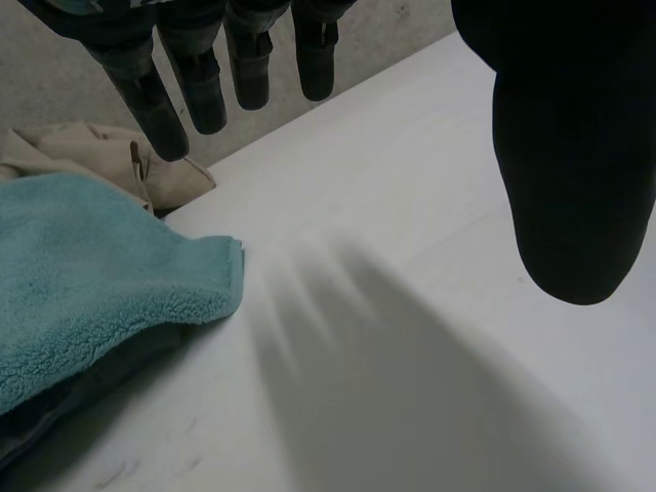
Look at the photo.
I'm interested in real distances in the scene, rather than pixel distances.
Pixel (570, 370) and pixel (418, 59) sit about 64.4 centimeters from each other.
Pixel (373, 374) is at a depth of 18.3 centimeters.
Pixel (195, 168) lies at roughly 55.9 centimeters from the camera.
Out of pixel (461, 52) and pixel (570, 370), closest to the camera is pixel (570, 370).
